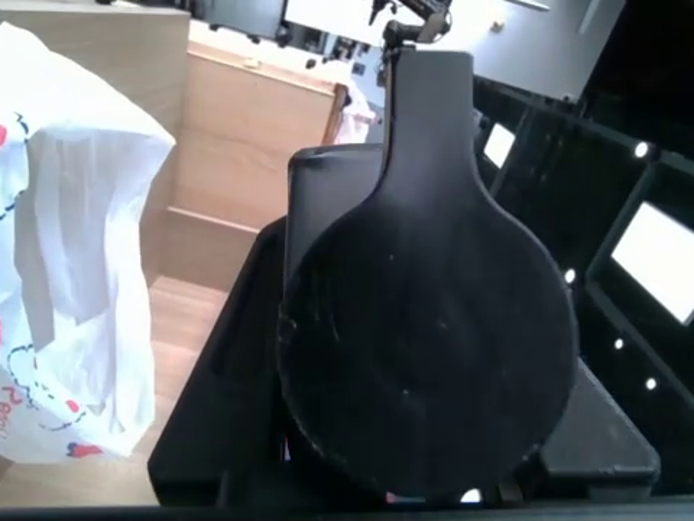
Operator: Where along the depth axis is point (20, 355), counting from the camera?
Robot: 11.4 inches
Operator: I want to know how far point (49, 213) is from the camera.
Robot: 16.8 inches
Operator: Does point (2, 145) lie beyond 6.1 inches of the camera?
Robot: Yes
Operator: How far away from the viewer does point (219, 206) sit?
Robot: 33.2 inches
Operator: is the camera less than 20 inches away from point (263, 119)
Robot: No
